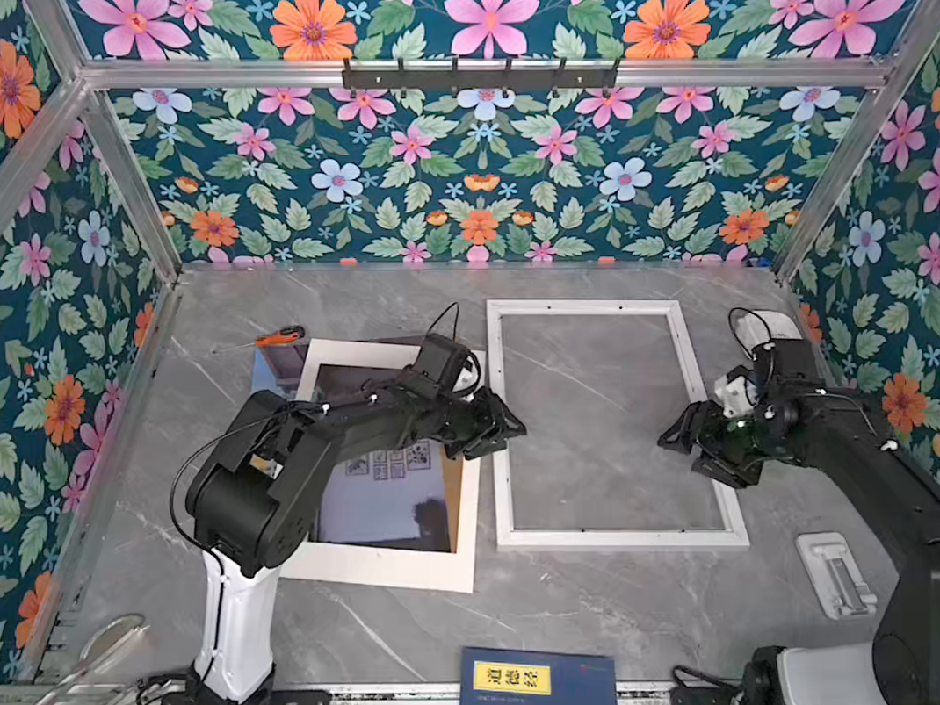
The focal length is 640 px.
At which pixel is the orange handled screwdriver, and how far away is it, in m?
(287, 334), 1.098 m
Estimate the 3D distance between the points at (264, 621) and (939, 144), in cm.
104.1
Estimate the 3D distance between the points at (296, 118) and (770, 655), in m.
0.950
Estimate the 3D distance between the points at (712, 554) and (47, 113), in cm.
108.9
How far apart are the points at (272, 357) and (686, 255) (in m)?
0.801
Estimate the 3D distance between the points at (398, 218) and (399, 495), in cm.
50.8
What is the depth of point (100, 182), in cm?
104.2
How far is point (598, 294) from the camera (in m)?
1.183
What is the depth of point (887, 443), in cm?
54.9
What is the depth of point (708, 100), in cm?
99.6
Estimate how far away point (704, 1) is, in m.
0.880
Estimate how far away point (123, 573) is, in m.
0.877
